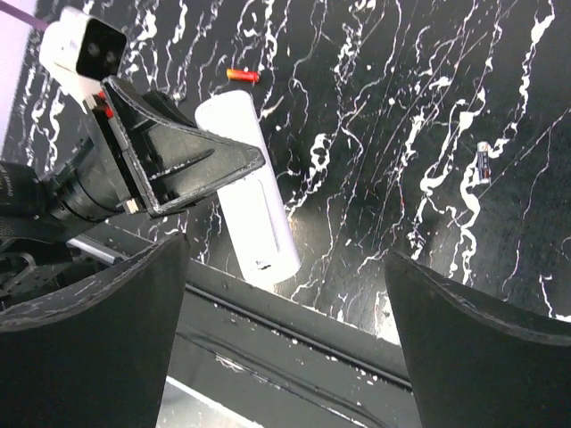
Q1. which one closer to camera, the spot at [372, 385] or the spot at [19, 193]? Reply in plain English.
A1. Should be the spot at [19, 193].

Q2. which one closer to camera, the spot at [496, 102] or the spot at [323, 65]? Reply in plain English.
A2. Should be the spot at [496, 102].

Q3. which one closer to camera, the spot at [338, 127] or the spot at [461, 409]? Reply in plain English.
A3. Should be the spot at [461, 409].

Q4. Can you measure the spot at [496, 102] to the spot at [338, 127]? Report lengths in metres. Reply in plain English.
A4. 0.166 m or so.

Q5. Depth reading at the spot at [358, 193]? Report lengths in metres. Reply in plain English.
A5. About 0.401 m from the camera.

Q6. what's the real distance the spot at [19, 193] to the spot at [323, 65]
Report lengths in metres. Reply in plain English.
A6. It's about 0.332 m.

